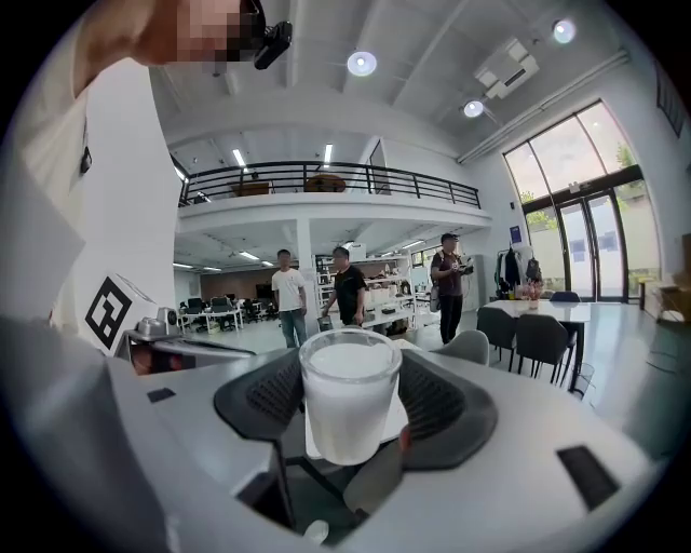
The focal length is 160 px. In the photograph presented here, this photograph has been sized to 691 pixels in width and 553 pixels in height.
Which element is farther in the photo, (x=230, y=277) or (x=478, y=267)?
(x=230, y=277)

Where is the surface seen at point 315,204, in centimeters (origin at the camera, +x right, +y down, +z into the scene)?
(-59.4, -126.8, 281.3)

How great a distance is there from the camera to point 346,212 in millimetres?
2936

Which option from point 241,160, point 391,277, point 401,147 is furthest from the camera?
point 241,160

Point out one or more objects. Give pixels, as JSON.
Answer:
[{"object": "cup", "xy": [349, 394]}]

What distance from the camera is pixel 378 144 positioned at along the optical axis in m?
3.856

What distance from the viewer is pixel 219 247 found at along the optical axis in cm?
403.8

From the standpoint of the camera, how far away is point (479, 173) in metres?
3.831

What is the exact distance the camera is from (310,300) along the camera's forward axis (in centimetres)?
273.9

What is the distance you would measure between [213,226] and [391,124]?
5.022m

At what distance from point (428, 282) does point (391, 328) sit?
15.367ft

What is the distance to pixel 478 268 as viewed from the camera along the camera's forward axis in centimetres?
437.9

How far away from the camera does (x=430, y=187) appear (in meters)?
3.757

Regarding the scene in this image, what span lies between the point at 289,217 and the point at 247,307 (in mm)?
5934

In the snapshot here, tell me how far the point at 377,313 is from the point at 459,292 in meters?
1.592

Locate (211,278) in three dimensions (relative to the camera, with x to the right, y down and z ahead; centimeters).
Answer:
(-723.0, 21.5, 710.4)

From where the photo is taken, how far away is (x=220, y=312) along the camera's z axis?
16.612 ft

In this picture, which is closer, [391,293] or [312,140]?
[391,293]
